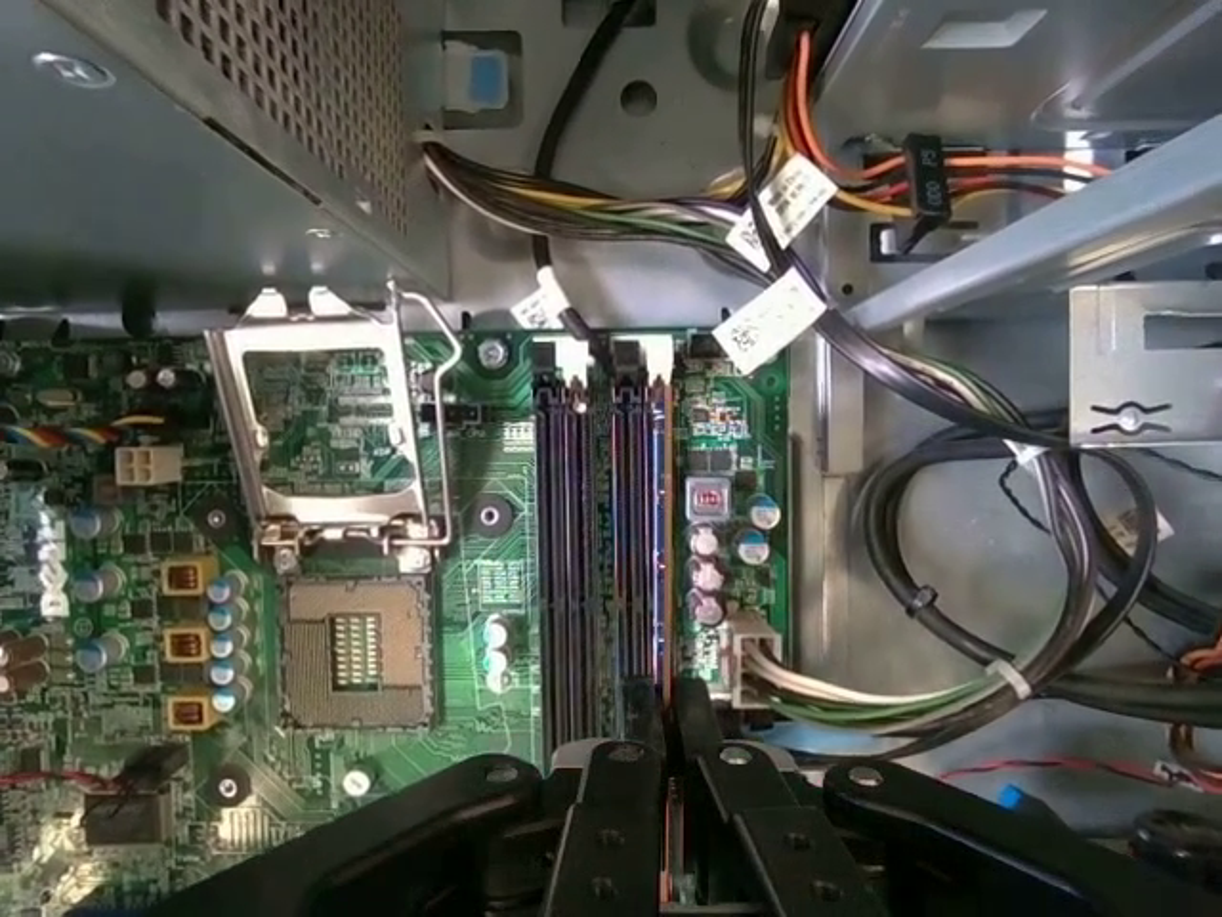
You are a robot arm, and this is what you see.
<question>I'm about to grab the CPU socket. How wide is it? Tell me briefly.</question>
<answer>For the CPU socket, the width is 3.9 cm.</answer>
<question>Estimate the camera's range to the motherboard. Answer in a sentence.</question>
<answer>As far as I can tell, the motherboard is 20.4 cm from the camera.</answer>
